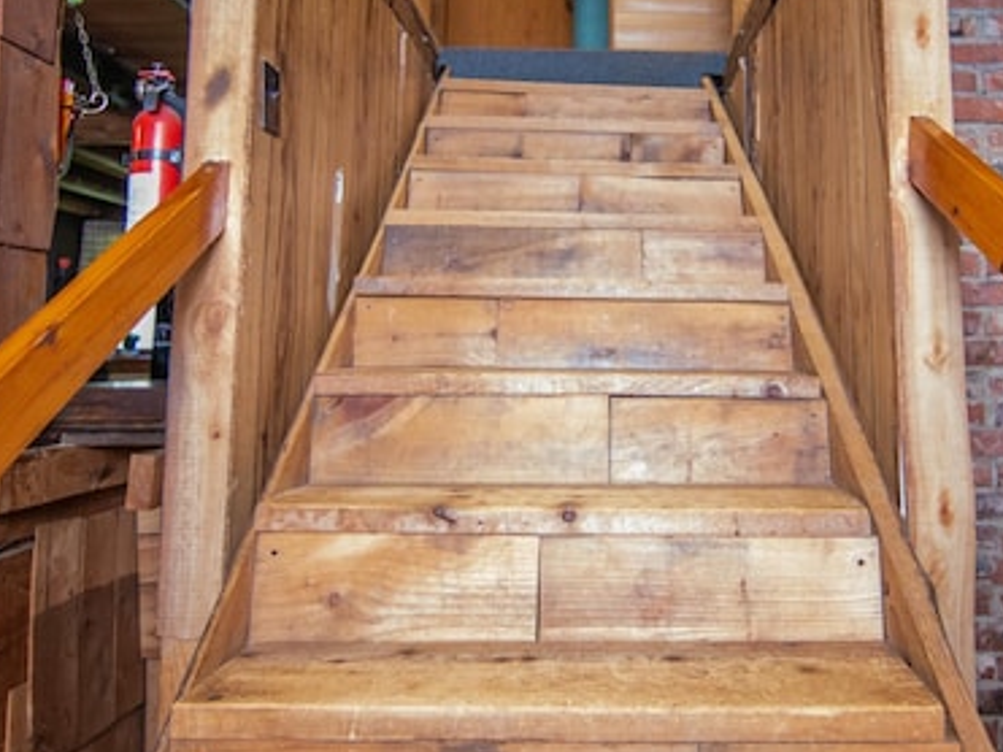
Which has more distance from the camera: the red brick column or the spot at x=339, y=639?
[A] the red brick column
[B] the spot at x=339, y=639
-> [A] the red brick column
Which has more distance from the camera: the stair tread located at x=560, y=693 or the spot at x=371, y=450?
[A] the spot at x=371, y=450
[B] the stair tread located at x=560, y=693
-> [A] the spot at x=371, y=450
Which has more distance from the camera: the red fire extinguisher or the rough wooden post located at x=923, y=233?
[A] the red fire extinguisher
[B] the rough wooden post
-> [A] the red fire extinguisher
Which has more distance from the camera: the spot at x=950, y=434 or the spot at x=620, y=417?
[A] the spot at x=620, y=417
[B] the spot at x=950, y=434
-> [A] the spot at x=620, y=417
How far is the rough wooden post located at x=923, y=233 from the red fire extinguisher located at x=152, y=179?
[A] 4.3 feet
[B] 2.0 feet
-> [A] 4.3 feet
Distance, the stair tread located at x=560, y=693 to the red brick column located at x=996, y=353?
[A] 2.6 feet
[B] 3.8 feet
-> [B] 3.8 feet
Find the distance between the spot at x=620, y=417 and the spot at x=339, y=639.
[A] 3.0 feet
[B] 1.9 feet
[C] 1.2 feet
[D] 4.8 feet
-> [B] 1.9 feet
